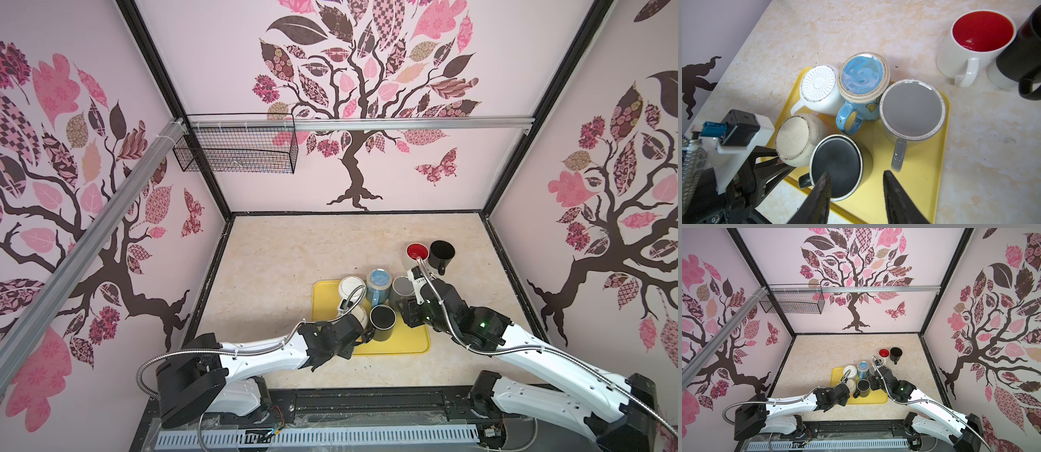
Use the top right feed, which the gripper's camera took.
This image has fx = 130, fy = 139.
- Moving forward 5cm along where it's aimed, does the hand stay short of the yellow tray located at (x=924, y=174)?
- yes
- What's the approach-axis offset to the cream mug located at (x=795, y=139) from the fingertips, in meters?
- 0.102m
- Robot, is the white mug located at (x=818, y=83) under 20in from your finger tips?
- yes
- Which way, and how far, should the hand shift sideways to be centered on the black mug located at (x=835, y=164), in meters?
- 0.027m left
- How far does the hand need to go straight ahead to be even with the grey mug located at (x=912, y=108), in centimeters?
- 7.5cm
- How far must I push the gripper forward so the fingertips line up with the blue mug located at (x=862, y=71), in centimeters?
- 13.3cm
